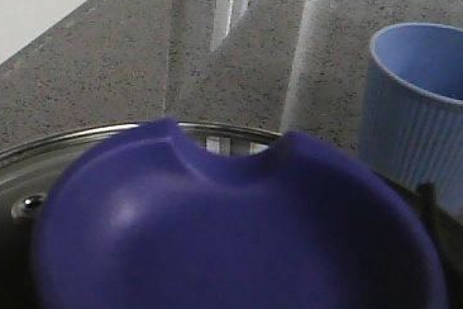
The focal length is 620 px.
**Do I correct left or right to get aligned with the knob at pixel 242,271?**
Right

